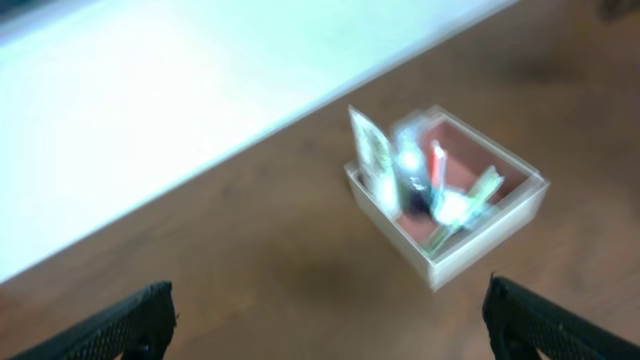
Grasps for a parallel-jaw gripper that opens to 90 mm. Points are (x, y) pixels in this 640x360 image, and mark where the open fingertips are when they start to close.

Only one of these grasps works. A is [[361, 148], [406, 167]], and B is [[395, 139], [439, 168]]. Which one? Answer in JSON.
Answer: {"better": "B", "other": "slips"}

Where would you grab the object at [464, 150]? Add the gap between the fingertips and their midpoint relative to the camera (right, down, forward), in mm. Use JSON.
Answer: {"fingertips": [[452, 234], [486, 259]], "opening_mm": 53, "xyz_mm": [195, 88, 432]}

